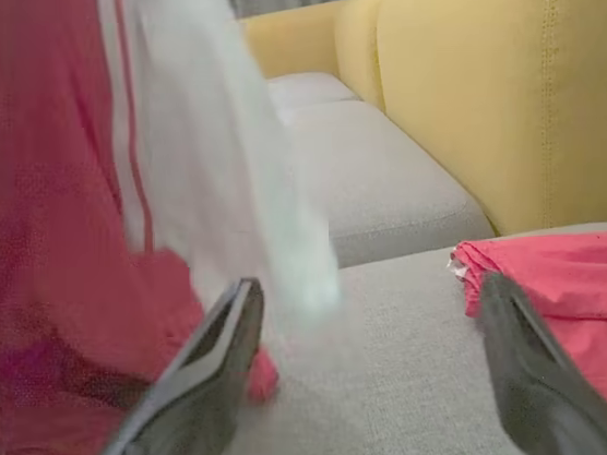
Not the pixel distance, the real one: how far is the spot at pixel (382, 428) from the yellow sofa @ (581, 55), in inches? Estimated: 18.1 in.
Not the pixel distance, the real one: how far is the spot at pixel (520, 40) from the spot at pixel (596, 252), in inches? Estimated: 13.3 in.
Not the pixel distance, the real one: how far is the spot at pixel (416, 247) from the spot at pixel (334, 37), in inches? Estimated: 88.1 in.
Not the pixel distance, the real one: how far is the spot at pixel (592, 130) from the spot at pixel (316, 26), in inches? Estimated: 92.7 in.
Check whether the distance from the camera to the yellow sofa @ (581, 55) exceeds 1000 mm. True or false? false
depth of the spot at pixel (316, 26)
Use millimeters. Depth: 2726 mm.
